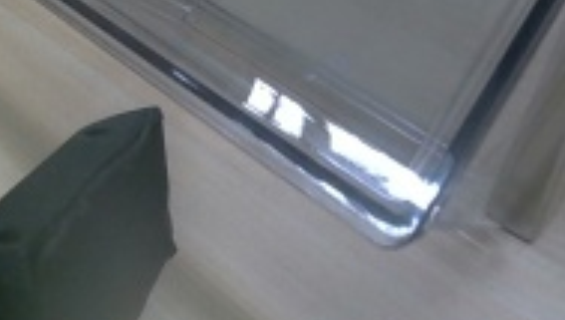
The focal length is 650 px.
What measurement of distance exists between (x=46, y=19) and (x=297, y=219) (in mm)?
131

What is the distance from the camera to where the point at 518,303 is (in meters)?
0.164

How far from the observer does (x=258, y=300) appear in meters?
0.179

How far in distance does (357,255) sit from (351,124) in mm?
41

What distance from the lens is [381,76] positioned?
0.204 metres

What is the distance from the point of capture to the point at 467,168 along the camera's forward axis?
9.3cm

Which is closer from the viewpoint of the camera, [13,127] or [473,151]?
[473,151]

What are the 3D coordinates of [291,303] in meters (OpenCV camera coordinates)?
(0.003, 0.038, 0.177)

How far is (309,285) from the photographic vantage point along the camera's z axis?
178mm

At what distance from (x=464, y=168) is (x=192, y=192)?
0.120 metres

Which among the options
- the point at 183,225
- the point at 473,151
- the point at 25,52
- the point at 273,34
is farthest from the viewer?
the point at 25,52

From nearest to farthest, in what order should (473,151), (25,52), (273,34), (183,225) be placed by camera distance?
1. (473,151)
2. (183,225)
3. (273,34)
4. (25,52)

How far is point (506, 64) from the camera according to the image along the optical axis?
8.9 centimetres

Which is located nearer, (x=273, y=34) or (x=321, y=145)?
(x=321, y=145)

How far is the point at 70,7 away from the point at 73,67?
102 millimetres

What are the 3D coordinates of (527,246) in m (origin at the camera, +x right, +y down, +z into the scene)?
(0.066, 0.023, 0.171)

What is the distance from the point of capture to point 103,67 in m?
0.232

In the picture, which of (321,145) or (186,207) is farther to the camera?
(186,207)

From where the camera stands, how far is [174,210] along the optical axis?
0.198m

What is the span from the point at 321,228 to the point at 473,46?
0.077 m

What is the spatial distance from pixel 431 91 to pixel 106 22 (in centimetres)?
10.5

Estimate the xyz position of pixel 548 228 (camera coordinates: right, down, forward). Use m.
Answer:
(0.073, 0.019, 0.172)

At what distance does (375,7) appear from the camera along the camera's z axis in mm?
219
